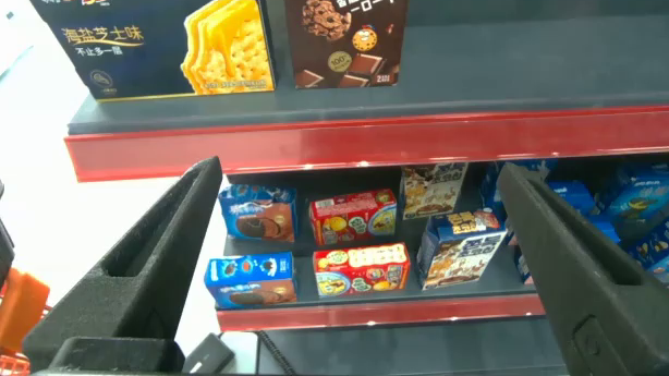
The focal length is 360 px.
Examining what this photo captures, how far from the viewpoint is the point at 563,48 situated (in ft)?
1.03

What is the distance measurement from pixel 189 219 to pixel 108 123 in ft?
0.61

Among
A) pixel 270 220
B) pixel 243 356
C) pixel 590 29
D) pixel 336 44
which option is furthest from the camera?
pixel 243 356

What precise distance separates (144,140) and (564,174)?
1.950 feet

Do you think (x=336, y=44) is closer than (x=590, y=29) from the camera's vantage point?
Yes

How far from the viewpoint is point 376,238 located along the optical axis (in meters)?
0.57

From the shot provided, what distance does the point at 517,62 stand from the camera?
294 mm

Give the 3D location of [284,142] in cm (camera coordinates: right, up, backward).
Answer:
(-3.5, 3.2, -24.9)

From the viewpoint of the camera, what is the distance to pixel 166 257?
0.09 meters

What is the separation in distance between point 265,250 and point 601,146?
17.25 inches

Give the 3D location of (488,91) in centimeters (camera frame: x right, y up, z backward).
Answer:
(11.5, 7.2, -26.7)

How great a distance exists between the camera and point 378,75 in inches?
10.15

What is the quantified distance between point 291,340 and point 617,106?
725 mm

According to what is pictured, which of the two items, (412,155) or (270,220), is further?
(270,220)

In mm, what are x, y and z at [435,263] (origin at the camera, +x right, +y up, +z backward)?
(141, -105, -500)

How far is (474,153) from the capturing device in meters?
0.27

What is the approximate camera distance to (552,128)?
265 millimetres

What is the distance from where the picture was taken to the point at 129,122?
237mm

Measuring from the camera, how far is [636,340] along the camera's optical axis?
0.216 ft

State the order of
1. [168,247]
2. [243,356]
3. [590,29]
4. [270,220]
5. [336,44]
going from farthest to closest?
[243,356] → [270,220] → [590,29] → [336,44] → [168,247]

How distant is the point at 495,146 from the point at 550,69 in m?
0.09
